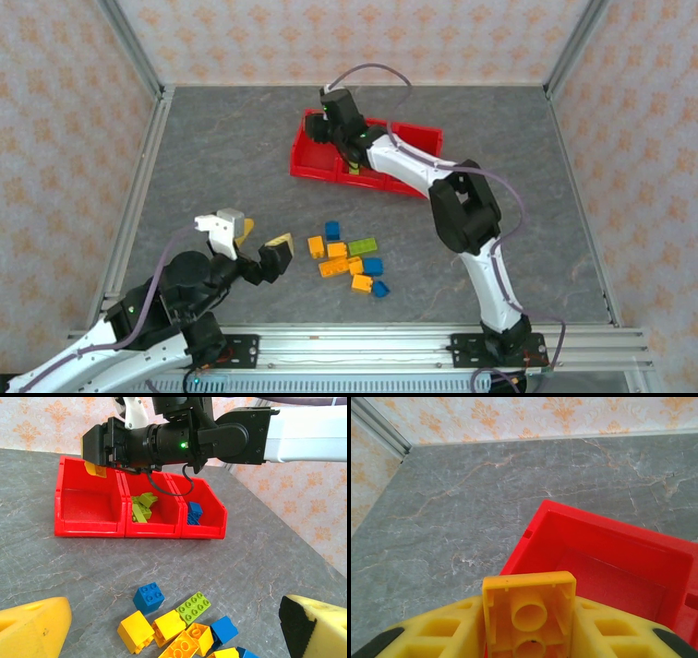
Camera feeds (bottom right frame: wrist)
whats the distance gripper tips -> the orange-yellow brick at 529,612
0.017 m
